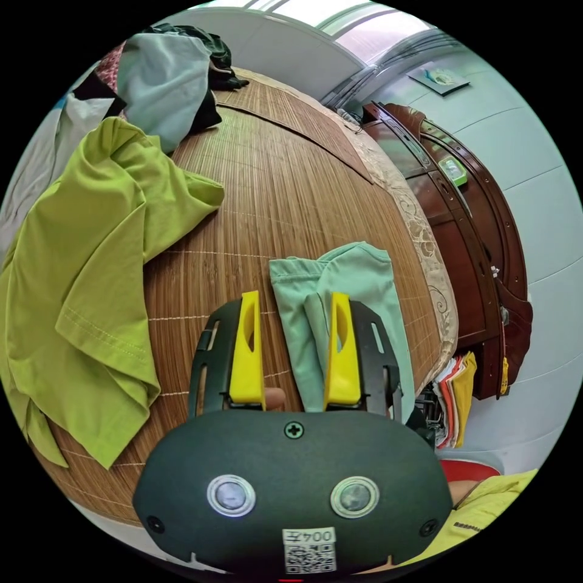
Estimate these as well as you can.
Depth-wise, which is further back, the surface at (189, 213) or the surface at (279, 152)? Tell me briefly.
The more distant is the surface at (279, 152).
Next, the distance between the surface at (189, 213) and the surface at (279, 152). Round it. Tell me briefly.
The distance is about 50 cm.
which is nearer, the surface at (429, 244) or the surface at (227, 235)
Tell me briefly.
Should be the surface at (227, 235).
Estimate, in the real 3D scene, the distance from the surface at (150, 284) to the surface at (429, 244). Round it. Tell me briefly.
About 182 cm, straight-line.
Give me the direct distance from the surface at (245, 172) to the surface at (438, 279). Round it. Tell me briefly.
They're about 156 cm apart.
